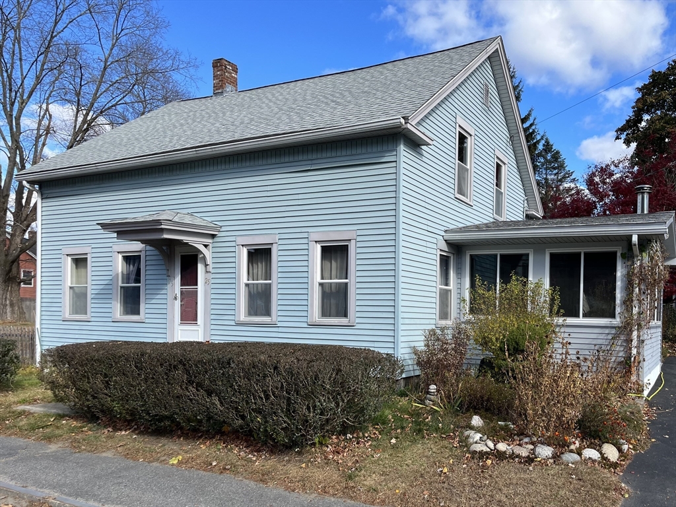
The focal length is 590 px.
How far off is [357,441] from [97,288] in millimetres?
8967

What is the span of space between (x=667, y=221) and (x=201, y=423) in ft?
27.7

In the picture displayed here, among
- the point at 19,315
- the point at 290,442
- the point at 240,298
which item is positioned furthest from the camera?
the point at 19,315

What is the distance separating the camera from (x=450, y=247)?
41.4 feet

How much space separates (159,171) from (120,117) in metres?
19.5

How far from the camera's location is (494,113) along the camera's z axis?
51.4 feet

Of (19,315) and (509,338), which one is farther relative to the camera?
(19,315)

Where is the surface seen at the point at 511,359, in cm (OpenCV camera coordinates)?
(290, 176, 991)

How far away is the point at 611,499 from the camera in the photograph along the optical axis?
19.2 feet

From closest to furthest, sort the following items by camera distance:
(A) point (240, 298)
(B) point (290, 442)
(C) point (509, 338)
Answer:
(B) point (290, 442), (C) point (509, 338), (A) point (240, 298)

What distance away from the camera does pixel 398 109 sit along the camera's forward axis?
1076 cm

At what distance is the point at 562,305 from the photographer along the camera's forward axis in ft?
38.8

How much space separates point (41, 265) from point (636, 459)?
13787 mm

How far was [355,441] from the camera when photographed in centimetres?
747

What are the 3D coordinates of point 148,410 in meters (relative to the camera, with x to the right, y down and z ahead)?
(-2.54, 2.11, 7.96)

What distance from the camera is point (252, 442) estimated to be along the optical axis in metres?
7.53

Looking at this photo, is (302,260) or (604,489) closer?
(604,489)

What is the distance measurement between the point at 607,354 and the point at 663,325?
12.4m

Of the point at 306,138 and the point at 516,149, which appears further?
the point at 516,149

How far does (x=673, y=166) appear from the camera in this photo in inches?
818

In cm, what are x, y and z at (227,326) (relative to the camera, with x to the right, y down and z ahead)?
(-228, 150, 1225)

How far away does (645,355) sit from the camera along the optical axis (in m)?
11.5

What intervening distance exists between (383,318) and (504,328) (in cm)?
210
